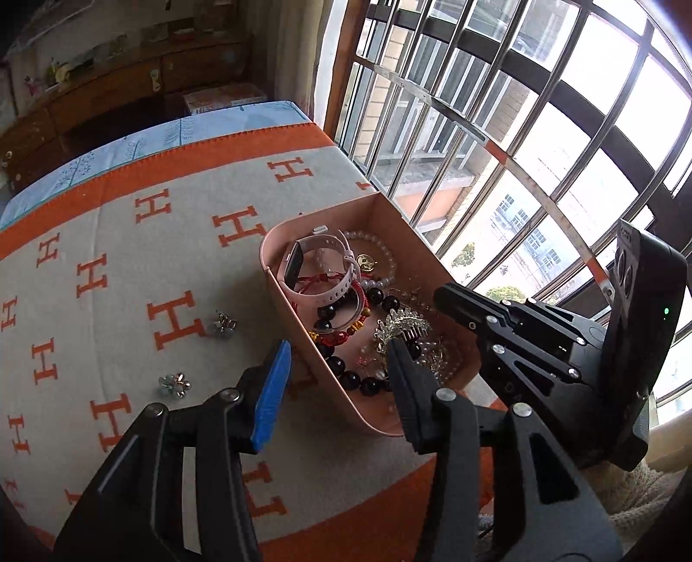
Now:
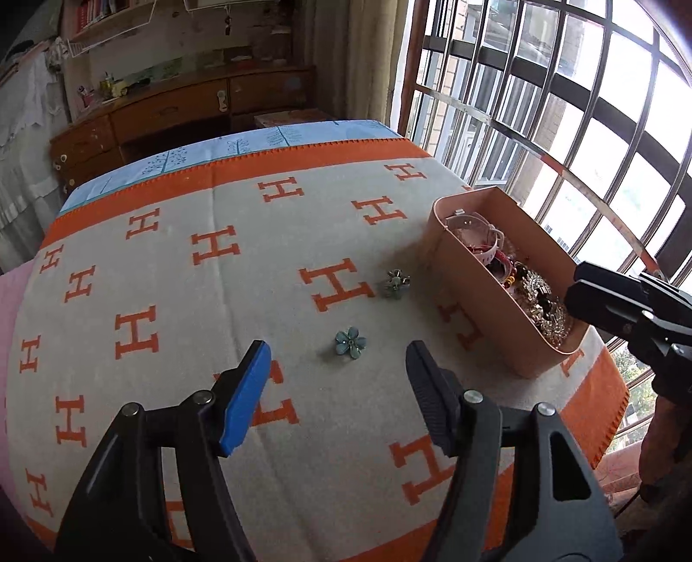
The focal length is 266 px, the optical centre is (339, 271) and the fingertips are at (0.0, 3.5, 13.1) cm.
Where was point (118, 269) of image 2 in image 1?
[31, 300]
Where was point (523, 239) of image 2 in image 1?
[407, 257]
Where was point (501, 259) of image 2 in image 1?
[357, 290]
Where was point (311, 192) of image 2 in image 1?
[179, 207]
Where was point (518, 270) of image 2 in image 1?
[385, 304]
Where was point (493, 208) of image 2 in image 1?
[376, 218]
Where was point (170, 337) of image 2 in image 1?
[63, 368]
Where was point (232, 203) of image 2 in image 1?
[111, 225]
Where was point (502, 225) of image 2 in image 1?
[385, 238]
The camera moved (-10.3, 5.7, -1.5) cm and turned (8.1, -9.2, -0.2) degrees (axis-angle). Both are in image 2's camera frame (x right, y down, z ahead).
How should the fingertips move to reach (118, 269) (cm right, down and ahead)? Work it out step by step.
Same point in image 1: (31, 300)
Lens distortion: too large to triangulate
Depth ≈ 20.0 cm
Right of the camera ≈ -22.4 cm
Down from the camera ≈ -0.2 cm
Offset = (right, down, depth) − fingertips = (-22.4, -0.2, 20.0) − (0.0, 3.5, 13.1) = (-22.4, -3.7, 6.9) cm
If I closed now, would that point be between the fingertips? no
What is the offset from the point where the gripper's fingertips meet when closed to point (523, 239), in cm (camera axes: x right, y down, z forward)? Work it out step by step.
Same point in image 1: (407, 257)
Lens distortion: too large to triangulate
Depth ≈ 24.2 cm
Right of the camera ≈ 20.6 cm
Down from the camera ≈ -3.5 cm
Offset = (right, down, depth) − fingertips = (20.6, -3.5, 24.2) − (0.0, 3.5, 13.1) = (20.6, -7.0, 11.1) cm
If I closed now, would that point be between the fingertips? no
